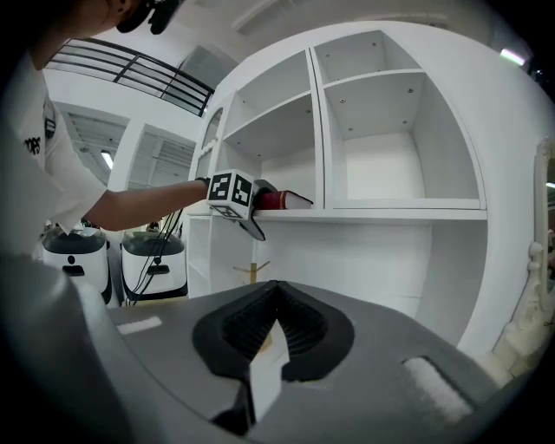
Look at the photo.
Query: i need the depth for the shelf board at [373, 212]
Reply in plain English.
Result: I'd say 17.1 centimetres.
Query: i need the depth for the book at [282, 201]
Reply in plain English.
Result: I'd say 28.2 centimetres.
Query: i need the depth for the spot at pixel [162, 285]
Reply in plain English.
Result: I'd say 75.2 centimetres.
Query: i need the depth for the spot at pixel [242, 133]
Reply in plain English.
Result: I'd say 42.9 centimetres.
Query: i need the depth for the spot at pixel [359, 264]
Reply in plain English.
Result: I'd say 37.3 centimetres.
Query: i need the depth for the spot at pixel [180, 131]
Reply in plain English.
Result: I'd say 139.1 centimetres.
